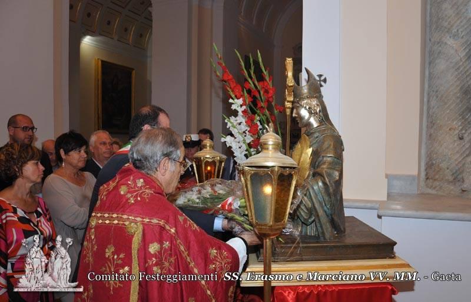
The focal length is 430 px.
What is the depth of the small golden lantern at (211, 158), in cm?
336.9
